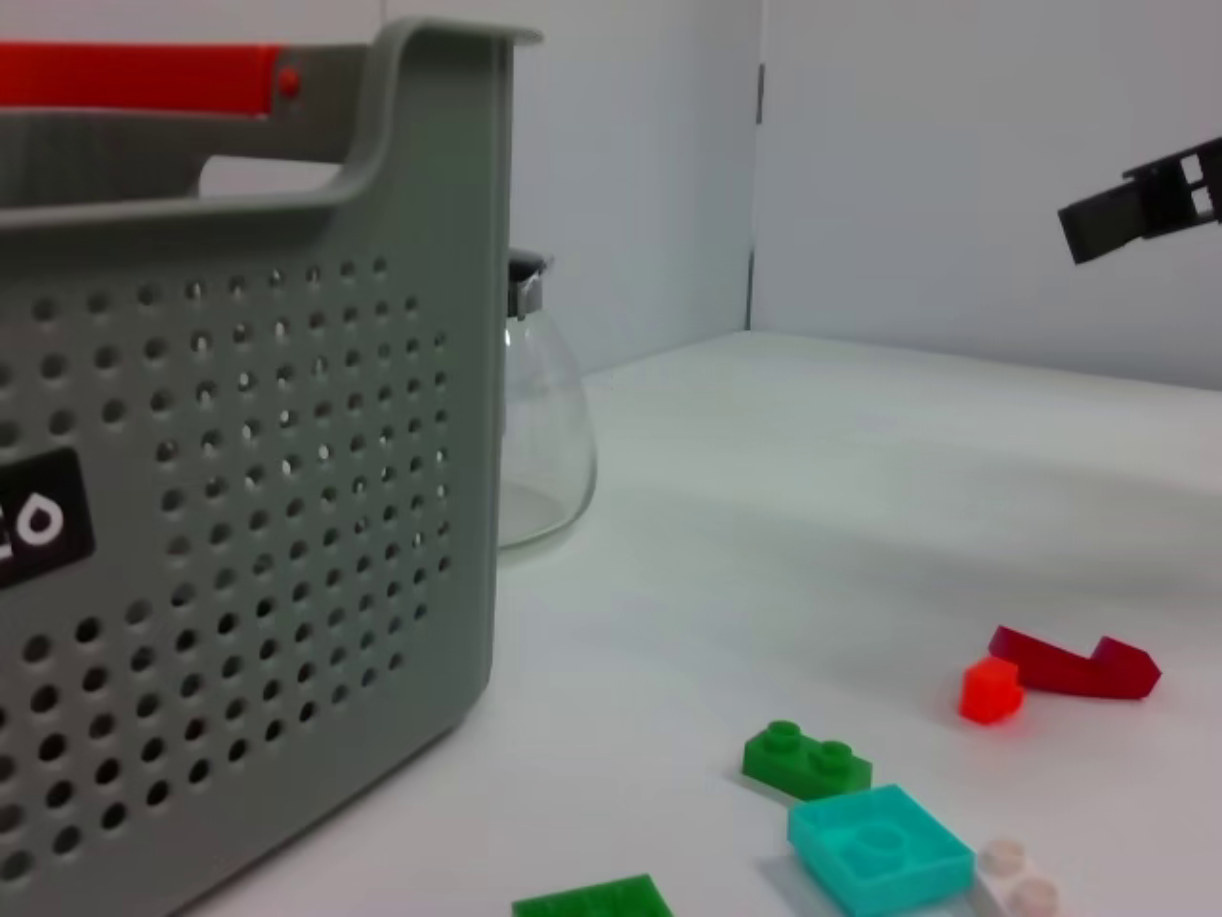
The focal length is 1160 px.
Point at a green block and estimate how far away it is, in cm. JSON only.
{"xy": [808, 768], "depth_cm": 31.0}
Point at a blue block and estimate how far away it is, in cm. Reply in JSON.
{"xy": [884, 858], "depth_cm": 27.0}
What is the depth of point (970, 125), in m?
0.833
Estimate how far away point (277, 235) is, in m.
0.238
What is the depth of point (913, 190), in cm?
86.5
